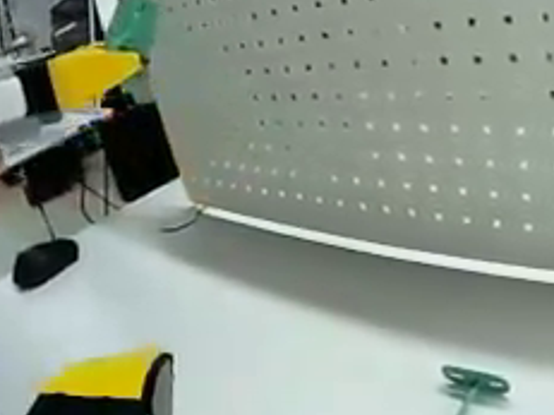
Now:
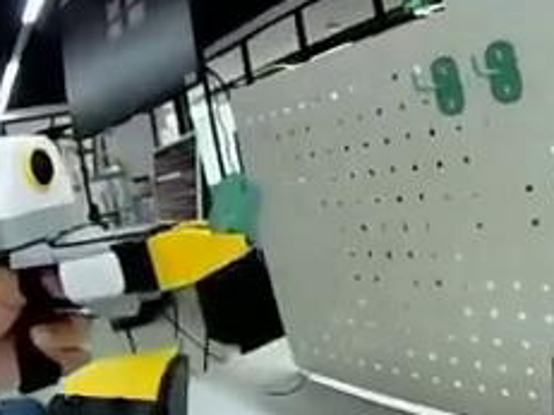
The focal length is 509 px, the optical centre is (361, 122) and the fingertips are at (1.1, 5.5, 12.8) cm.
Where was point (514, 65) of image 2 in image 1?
out of view
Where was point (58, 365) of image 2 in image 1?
out of view
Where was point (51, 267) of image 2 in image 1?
out of view
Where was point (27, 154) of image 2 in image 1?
out of view
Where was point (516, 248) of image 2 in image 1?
[397, 66]
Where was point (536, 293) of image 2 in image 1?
[423, 117]
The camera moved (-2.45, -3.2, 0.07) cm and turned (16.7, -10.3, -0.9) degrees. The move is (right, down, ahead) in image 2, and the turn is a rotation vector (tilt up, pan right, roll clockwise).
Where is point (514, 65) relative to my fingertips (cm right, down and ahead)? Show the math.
Same point in image 1: out of view, so can't triangulate
Estimated depth ≈ 34.5 cm
Right of the camera ≈ 10.8 cm
Down from the camera ≈ -4.0 cm
Offset = (right, down, depth) − fingertips = (10.8, -4.0, 34.5) − (1.1, 5.5, 12.8) = (9.7, -9.5, 21.7) cm
Between the fingers? no
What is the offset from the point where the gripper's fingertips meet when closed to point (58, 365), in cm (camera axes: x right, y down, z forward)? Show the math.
Same point in image 1: out of view, so can't triangulate
Estimated depth ≈ 25.0 cm
Right of the camera ≈ -18.9 cm
Down from the camera ≈ 15.2 cm
Offset = (right, down, depth) − fingertips = (-18.9, 15.2, 25.0) − (1.1, 5.5, 12.8) = (-20.0, 9.7, 12.2) cm
Between the fingers? no
